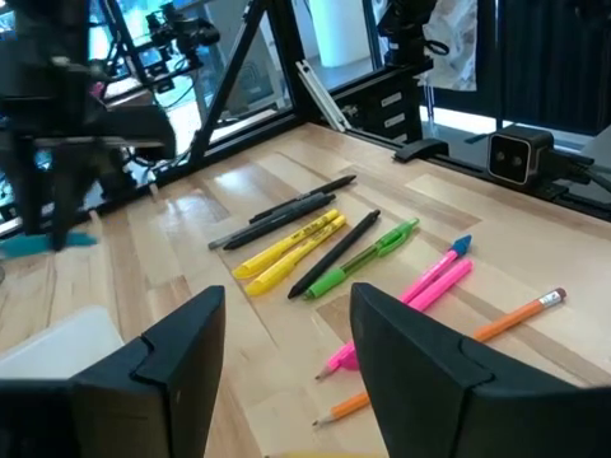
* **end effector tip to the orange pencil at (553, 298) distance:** 253 mm
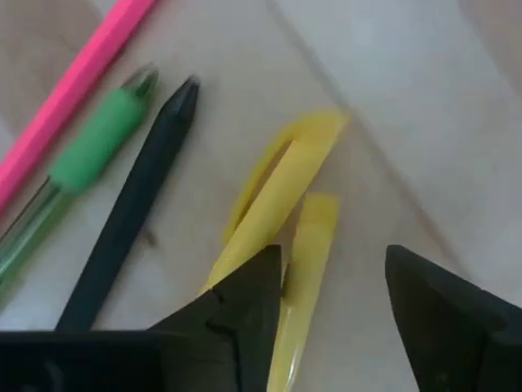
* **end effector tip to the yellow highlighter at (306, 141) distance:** 37 mm
